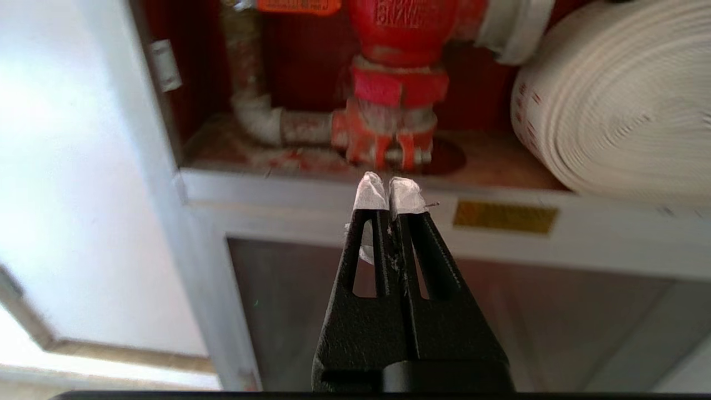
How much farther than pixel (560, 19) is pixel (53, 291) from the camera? 0.533 m
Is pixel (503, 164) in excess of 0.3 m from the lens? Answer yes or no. yes
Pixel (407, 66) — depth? 0.307 m
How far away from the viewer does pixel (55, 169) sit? 0.634 m
